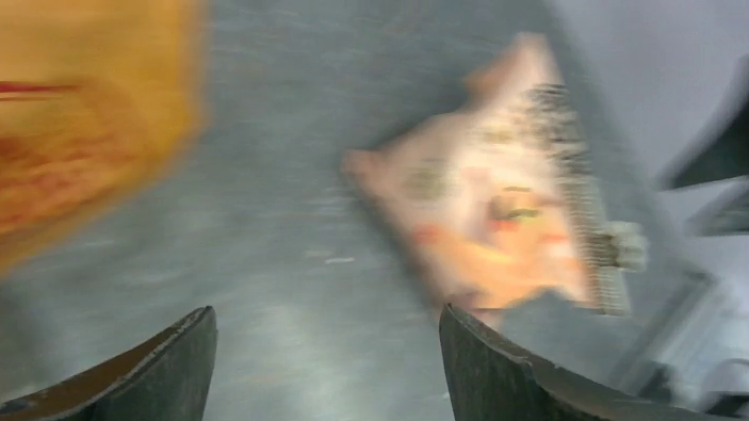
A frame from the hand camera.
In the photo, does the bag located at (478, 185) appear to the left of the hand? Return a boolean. false
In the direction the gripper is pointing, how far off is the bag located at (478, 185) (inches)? 9.4 in
